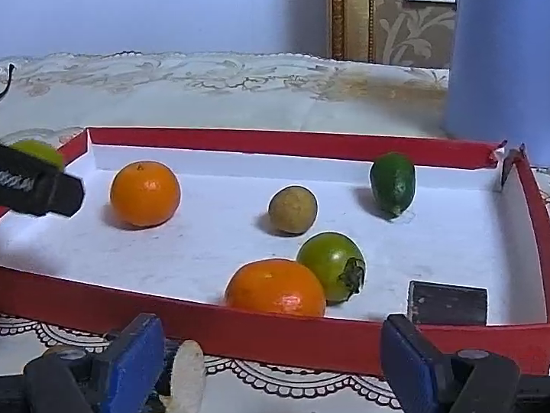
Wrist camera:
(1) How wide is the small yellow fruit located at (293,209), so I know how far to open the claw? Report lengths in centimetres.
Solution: 2.8 centimetres
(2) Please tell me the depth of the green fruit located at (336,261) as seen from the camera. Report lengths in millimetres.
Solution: 272 millimetres
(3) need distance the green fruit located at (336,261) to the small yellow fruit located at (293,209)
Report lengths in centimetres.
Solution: 6.9 centimetres
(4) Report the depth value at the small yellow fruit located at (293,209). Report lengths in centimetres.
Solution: 33.4 centimetres
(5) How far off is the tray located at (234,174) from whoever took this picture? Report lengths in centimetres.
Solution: 41.8 centimetres
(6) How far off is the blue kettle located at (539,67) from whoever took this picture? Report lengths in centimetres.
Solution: 39.9 centimetres
